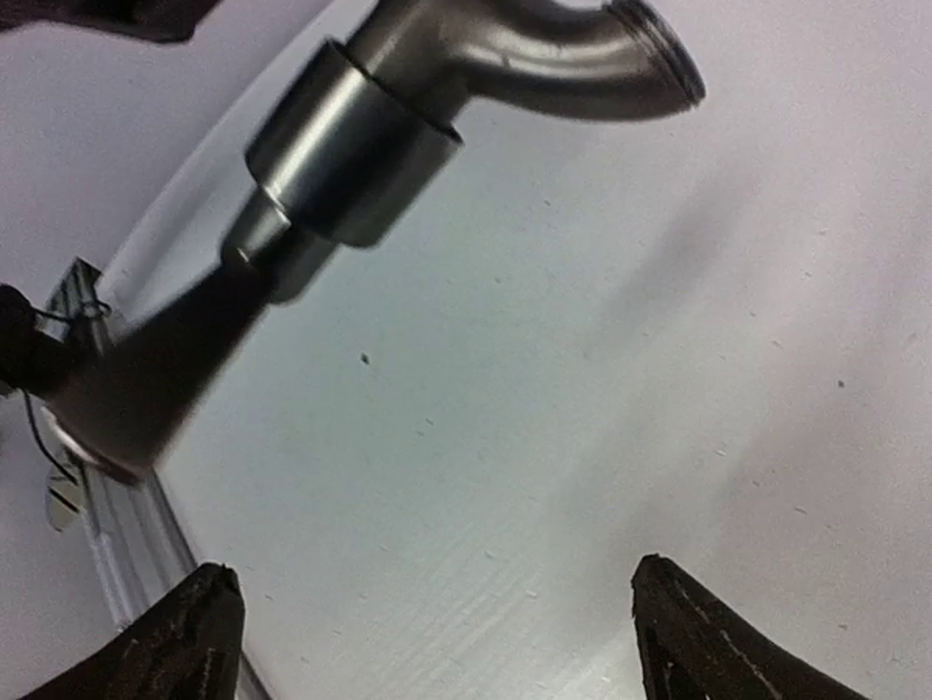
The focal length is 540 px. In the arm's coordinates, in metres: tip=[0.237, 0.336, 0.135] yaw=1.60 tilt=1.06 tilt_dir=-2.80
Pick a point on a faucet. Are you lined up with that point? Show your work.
Faucet: at (461, 28)
Spot straight below the gripper: (599, 590)
Offset right in the image ≈ 0.035 m, after correcting for the viewing angle (in raw pixels, the point is left of the landing spot)
Offset up in the image ≈ 0.069 m
Image right, in the arm's axes = (cos(yaw), sin(yaw)) = (cos(1.60), sin(1.60)) = (-0.029, 1.000)
Image up, in the arm's axes = (-sin(yaw), cos(yaw)) = (-1.000, -0.029)
Move = offset right × image right + offset up × image up = 0.035 × (-0.029, 1.000) + 0.069 × (-1.000, -0.029) = (-0.070, 0.033) m
New position = tip + move = (0.237, 0.336) + (-0.070, 0.033) = (0.167, 0.369) m
Length of the move = √((-0.070)² + 0.033²) = 0.077 m
Lined up (within 0.02 m)? 0.077 ≥ 0.02, so no
